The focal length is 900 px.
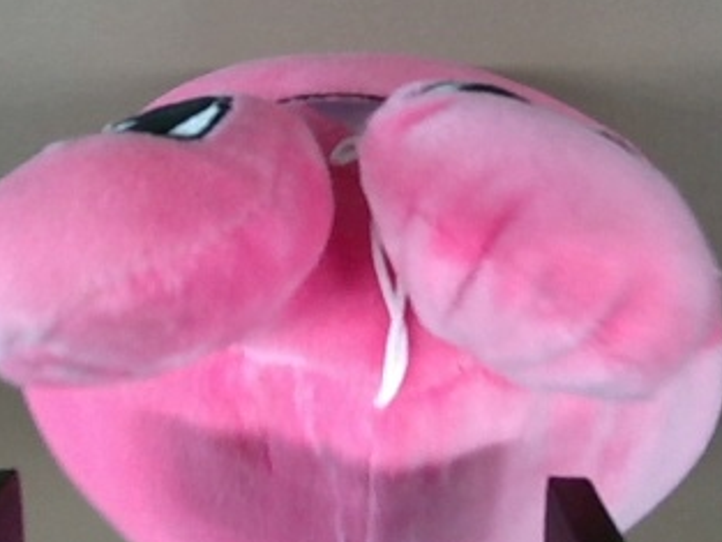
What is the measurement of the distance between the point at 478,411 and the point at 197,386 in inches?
2.06

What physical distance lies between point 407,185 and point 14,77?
21.7 cm

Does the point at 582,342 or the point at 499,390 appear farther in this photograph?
the point at 499,390

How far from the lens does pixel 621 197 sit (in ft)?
0.39

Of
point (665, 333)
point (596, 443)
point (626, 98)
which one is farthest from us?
point (626, 98)

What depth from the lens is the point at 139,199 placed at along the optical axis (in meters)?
0.12

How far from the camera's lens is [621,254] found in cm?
11.5

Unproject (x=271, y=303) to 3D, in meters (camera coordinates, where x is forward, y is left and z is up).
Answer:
(0.133, 0.013, -0.005)

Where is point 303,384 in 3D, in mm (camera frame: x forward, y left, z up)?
(161, 10, -20)

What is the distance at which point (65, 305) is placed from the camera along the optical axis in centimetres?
11.5

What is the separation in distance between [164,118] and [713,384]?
0.496ft

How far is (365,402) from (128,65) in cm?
17.8

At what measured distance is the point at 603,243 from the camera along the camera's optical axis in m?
0.12

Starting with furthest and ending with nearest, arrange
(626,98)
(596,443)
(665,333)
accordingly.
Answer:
1. (626,98)
2. (596,443)
3. (665,333)

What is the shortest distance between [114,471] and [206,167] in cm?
9.7

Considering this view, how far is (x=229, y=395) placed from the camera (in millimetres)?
168

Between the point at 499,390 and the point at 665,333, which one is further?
the point at 499,390

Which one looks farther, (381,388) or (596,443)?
(596,443)

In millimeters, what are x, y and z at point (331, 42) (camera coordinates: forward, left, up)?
(281, 10, 73)

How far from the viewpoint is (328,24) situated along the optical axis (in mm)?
280

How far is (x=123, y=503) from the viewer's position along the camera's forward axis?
7.82 inches

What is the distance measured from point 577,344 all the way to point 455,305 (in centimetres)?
1.7

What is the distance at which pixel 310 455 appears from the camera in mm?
167
